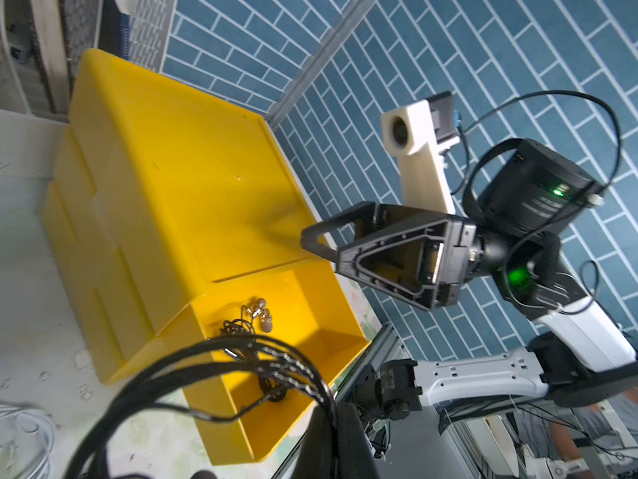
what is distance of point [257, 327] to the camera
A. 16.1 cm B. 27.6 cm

B.

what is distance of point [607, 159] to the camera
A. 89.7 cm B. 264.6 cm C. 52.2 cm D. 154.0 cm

C.

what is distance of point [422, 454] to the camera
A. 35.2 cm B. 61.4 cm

B.

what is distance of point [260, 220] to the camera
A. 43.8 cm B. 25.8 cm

B.

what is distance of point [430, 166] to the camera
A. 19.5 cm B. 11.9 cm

A.

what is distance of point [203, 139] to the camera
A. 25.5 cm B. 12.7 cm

A.

